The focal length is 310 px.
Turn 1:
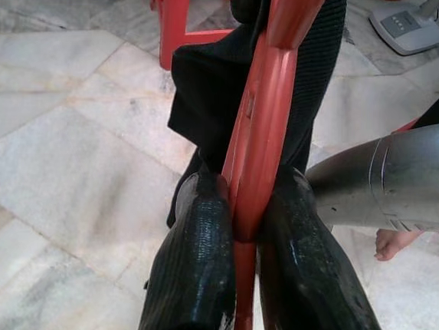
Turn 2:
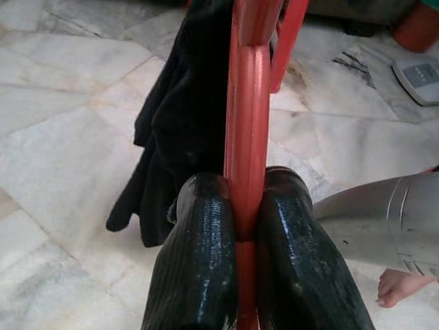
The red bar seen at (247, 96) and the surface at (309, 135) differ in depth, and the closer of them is the red bar seen at (247, 96).
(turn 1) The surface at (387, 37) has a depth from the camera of 121.8cm.
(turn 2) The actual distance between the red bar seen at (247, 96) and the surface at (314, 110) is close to 109.4cm.
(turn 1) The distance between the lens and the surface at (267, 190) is 7.5cm.
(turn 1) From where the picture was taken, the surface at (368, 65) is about 117.2cm away.
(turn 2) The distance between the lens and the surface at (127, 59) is 102.6cm.
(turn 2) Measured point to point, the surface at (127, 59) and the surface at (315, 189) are 74.5cm apart.
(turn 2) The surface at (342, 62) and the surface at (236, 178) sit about 135.7cm from each other.
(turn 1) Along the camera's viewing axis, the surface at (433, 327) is 77.3cm out.
